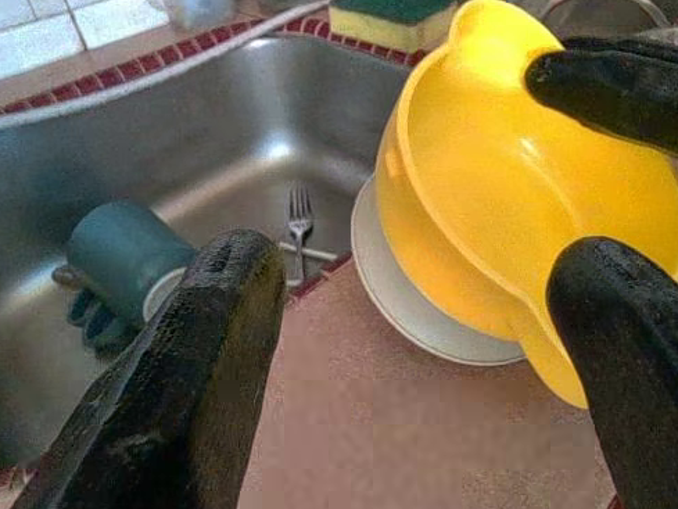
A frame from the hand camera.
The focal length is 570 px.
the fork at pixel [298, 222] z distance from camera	53.8 cm
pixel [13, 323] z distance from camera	45.7 cm
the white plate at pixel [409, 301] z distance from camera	21.5 cm
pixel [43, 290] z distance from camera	47.8 cm
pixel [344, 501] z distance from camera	18.3 cm
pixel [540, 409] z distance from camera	19.6 cm
